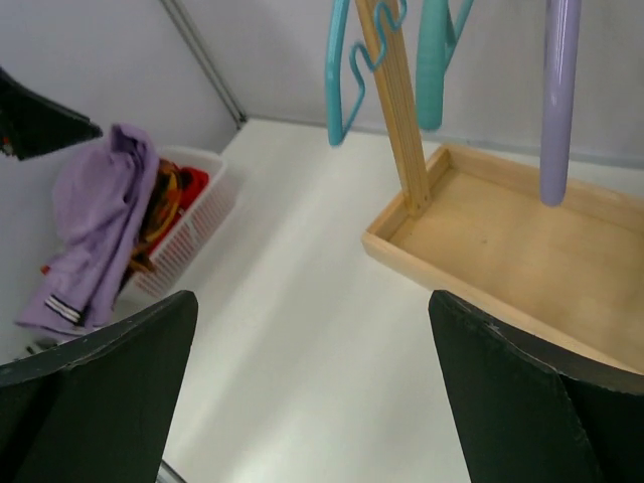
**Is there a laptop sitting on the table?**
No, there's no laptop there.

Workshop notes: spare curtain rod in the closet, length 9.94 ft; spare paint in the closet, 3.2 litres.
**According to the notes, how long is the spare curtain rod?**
The notes give the spare curtain rod's length as 9.94 ft.

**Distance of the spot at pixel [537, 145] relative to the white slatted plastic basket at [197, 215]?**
629 millimetres

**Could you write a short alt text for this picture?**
Two dark gripper fingers reach over a white table with a wooden stand holding hanging items and a basket of fabrics.

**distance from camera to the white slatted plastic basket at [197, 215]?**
753 millimetres

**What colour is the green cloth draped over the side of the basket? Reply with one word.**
Purple

